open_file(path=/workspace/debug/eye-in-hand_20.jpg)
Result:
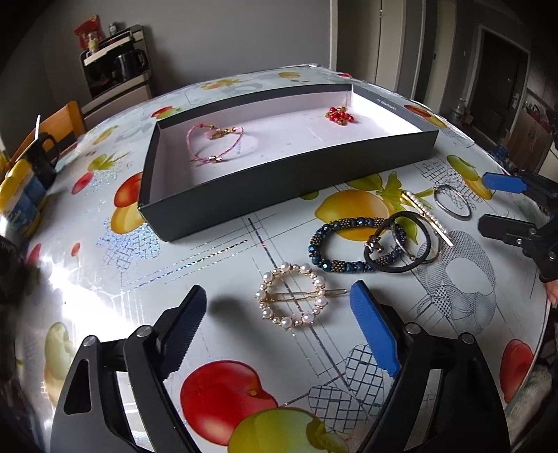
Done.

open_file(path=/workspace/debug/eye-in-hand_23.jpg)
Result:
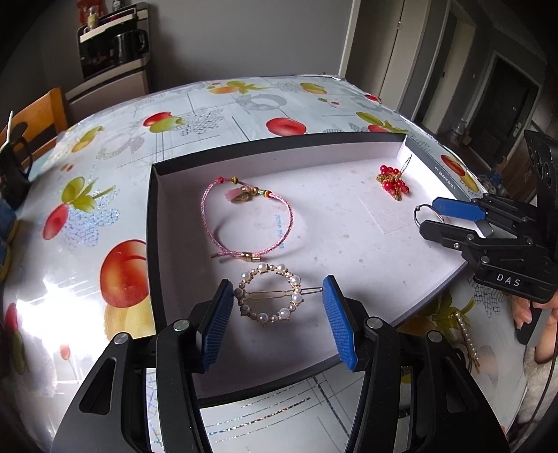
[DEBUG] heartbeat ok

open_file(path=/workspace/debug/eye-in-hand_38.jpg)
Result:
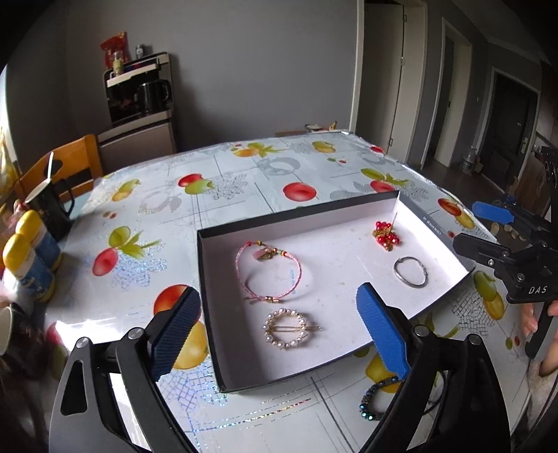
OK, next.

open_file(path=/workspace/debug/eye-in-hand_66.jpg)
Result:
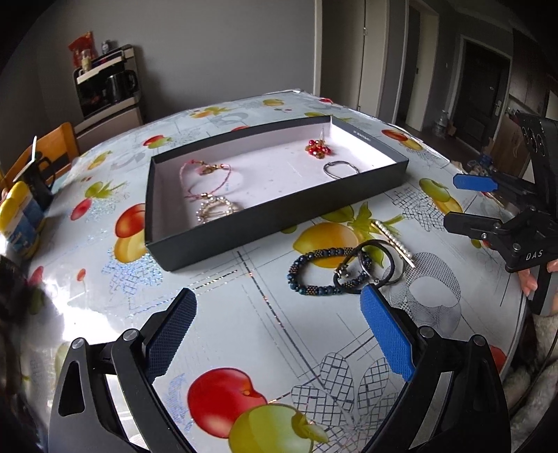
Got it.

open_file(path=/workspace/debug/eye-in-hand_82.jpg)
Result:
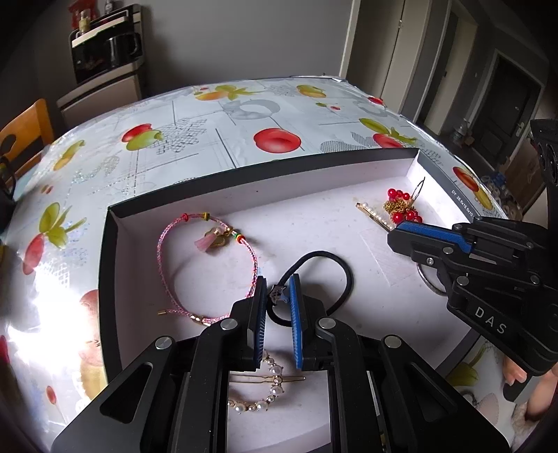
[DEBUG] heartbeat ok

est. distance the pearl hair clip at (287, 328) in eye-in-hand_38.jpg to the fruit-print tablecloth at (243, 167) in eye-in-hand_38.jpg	33.3 centimetres
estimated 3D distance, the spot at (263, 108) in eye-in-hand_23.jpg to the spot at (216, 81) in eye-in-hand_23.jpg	21.9 centimetres
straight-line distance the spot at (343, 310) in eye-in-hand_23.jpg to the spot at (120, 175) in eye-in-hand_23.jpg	26.1 centimetres
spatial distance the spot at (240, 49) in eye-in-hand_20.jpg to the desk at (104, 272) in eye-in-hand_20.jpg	147.1 centimetres
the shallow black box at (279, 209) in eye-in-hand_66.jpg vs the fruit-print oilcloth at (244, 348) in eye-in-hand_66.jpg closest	the fruit-print oilcloth
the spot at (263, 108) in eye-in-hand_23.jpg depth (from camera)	30.7 centimetres
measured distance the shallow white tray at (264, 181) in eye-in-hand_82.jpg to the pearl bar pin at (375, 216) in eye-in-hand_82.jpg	9.7 centimetres
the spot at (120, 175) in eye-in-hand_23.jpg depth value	19.7 centimetres
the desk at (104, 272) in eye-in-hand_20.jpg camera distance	13.3 centimetres
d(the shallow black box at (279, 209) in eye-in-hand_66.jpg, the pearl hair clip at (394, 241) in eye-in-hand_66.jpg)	11.2 centimetres
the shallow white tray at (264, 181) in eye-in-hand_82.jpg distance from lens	15.3 centimetres
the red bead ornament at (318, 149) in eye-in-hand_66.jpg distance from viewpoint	29.1 centimetres
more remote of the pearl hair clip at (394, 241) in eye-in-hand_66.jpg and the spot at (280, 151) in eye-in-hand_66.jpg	the spot at (280, 151) in eye-in-hand_66.jpg
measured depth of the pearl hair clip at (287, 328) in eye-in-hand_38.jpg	18.4 centimetres
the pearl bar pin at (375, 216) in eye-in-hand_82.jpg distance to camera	17.1 centimetres
